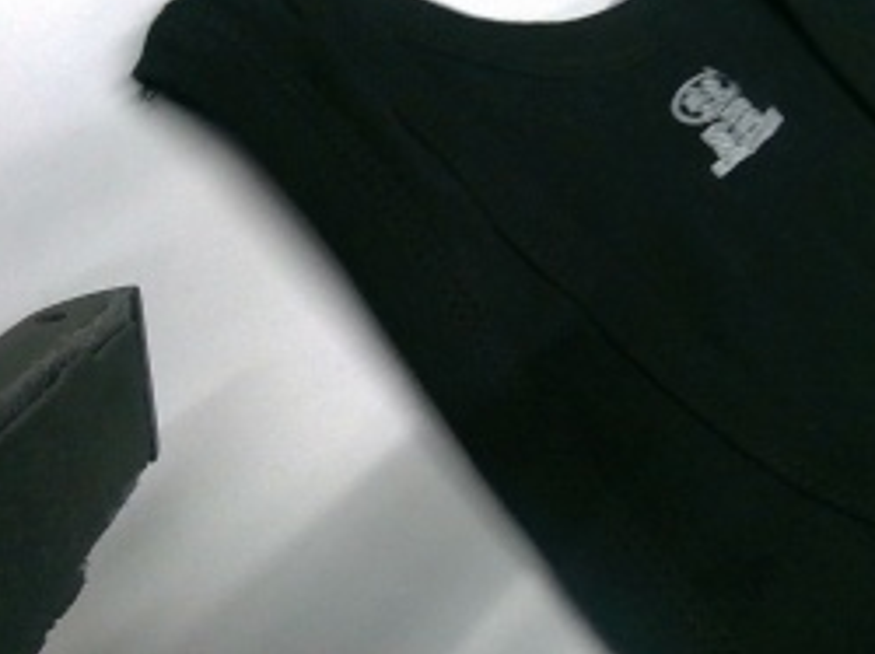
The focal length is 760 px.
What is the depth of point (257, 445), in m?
0.12
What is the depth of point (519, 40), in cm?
17.4
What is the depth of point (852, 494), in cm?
14.4
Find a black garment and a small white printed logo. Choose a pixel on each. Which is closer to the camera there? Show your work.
Black garment: pixel (638, 309), depth ≈ 14.9 cm
Small white printed logo: pixel (712, 106), depth ≈ 18.5 cm
Depths: 14.9 < 18.5
Closer to the camera: black garment
